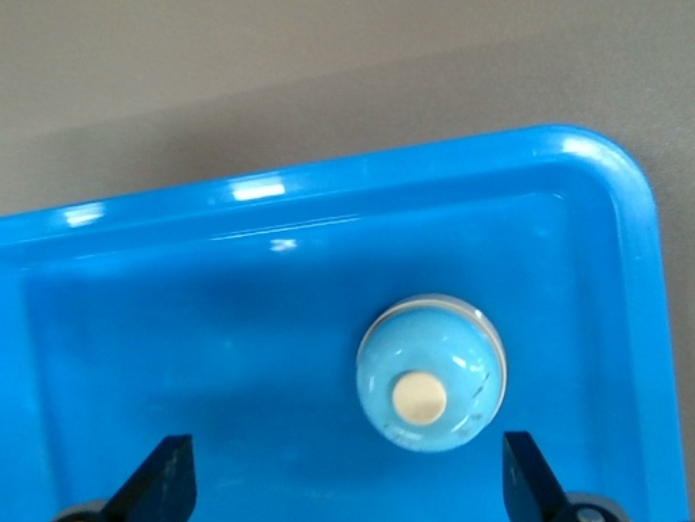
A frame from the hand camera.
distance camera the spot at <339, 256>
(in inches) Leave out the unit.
9.4
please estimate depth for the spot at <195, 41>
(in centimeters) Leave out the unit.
25.1
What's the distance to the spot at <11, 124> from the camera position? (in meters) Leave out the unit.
0.284
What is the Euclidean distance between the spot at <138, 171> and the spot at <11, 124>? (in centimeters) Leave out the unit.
8.0
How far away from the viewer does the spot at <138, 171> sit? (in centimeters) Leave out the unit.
26.6
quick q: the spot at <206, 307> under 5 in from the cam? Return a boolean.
False
